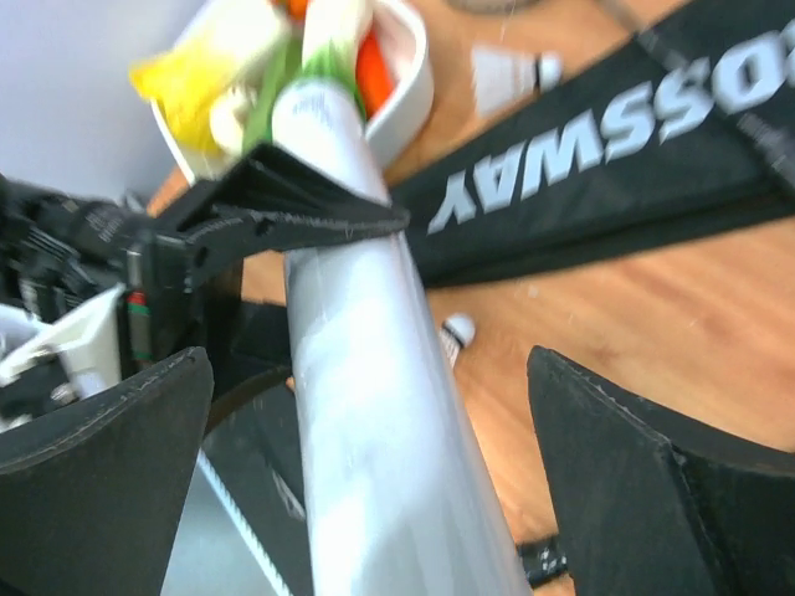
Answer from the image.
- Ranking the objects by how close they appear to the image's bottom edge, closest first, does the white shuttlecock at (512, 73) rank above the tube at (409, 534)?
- no
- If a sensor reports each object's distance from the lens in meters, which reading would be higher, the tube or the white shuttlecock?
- the white shuttlecock
